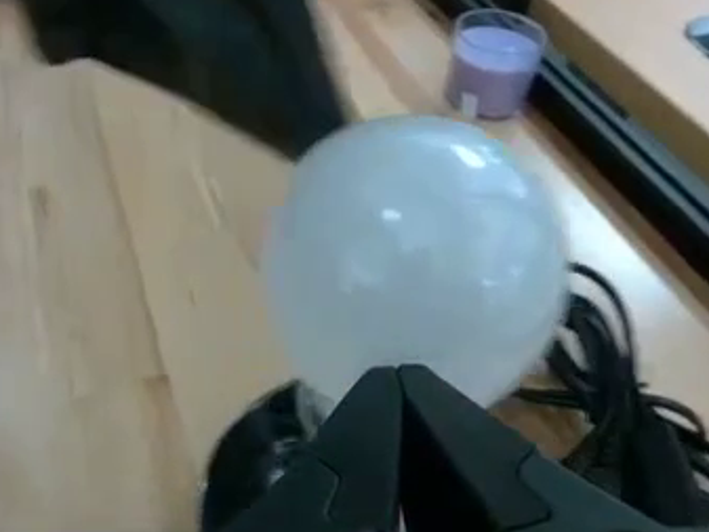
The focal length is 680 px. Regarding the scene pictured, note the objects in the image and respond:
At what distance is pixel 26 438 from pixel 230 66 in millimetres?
162

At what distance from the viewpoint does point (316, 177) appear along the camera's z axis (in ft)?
0.458

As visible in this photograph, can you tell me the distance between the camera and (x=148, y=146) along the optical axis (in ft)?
1.168

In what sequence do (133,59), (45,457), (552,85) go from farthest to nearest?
(552,85)
(45,457)
(133,59)

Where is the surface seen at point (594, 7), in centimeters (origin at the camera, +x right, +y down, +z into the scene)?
(16.6, -17.9, 47.9)

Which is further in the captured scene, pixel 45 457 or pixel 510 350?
pixel 45 457

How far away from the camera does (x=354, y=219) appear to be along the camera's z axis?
13.2 cm

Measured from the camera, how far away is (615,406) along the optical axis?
0.798ft

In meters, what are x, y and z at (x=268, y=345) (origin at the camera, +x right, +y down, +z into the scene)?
(-0.034, 0.032, 0.271)

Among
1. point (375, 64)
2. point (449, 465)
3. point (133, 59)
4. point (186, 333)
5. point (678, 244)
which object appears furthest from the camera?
point (375, 64)

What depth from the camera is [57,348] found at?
0.263 metres

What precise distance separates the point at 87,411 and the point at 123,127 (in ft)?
0.580

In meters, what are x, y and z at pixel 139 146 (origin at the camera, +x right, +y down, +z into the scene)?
(-0.111, -0.062, 0.355)

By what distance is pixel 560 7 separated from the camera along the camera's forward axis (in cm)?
47.5

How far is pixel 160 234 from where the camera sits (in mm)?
311

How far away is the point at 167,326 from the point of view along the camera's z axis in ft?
0.901

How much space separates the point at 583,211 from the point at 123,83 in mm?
264

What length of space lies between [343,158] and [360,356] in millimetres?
39

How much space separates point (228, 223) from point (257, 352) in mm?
76

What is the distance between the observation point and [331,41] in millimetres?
446

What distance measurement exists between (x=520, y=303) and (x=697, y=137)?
307 mm

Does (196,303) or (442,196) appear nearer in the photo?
(442,196)

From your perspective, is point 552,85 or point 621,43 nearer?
point 552,85
